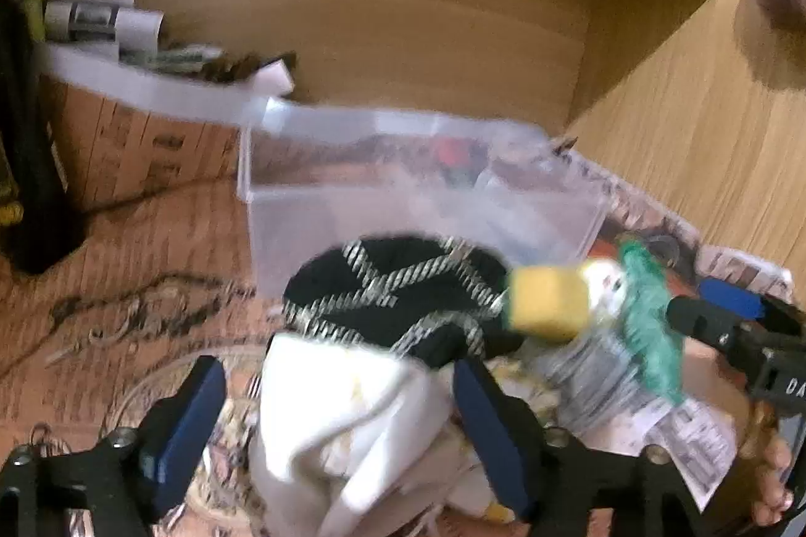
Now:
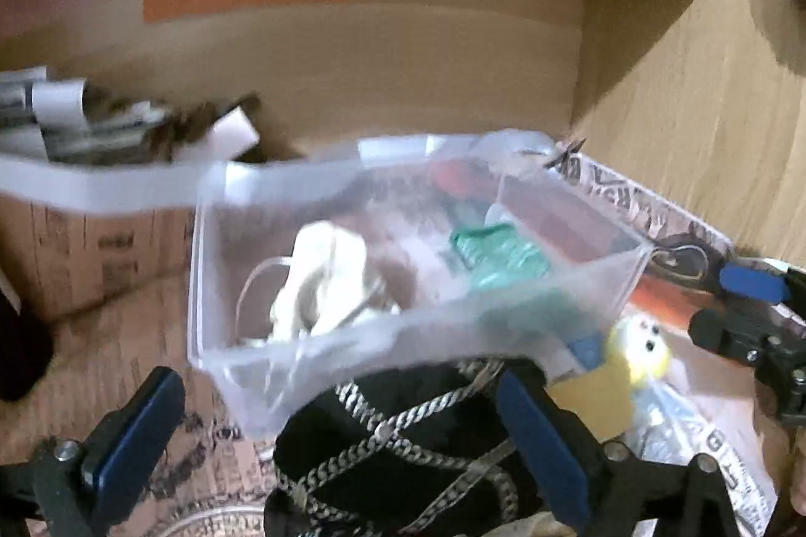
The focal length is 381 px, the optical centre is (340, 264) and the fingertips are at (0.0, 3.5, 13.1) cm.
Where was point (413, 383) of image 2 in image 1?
[402, 247]
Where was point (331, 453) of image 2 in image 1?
[333, 291]
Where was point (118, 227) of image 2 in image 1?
[173, 128]
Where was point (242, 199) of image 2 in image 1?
[275, 129]
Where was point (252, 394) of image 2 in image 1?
[271, 246]
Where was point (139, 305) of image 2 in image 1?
[174, 202]
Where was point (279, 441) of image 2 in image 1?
[291, 281]
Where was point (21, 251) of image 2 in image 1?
[80, 141]
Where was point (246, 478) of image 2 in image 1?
[253, 326]
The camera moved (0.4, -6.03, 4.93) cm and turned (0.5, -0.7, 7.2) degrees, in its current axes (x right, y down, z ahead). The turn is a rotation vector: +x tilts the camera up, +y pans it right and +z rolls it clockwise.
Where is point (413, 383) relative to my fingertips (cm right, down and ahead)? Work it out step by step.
Same point in image 1: (402, 247)
Lens distortion: small
Corrected for the turn = (402, 247) rotated by (-0.5, 0.7, -7.2) degrees = (404, 242)
Shift in y = 242 - 383 = -141 px
Pixels from centre = 242 - 264 = -22 px
Depth = (focal length * move down - pixels from centre * move ahead) / shift = (381 * (-6.03) - (-22) * 4.93) / (-141) = (-2297.43 - (-108.46)) / (-141) = -2188.97 / (-141) = 15.5 cm
Right of the camera ~ 3.1 cm
Down from the camera ~ 5.1 cm
Offset = (right, down, depth) - fingertips = (3.1, 5.1, 15.5) - (0.0, 3.5, 13.1) = (3.1, 1.6, 2.4) cm
Would closing now pinch that exact spot? no
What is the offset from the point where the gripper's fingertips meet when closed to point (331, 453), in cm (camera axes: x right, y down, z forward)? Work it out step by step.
Same point in image 1: (333, 291)
Lens distortion: too large to triangulate
Estimated depth ~ 14.2 cm
Right of the camera ~ -0.4 cm
Down from the camera ~ 7.7 cm
Offset = (right, down, depth) - fingertips = (-0.4, 7.7, 14.2) - (0.0, 3.5, 13.1) = (-0.4, 4.2, 1.1) cm
Would closing now pinch that exact spot? no
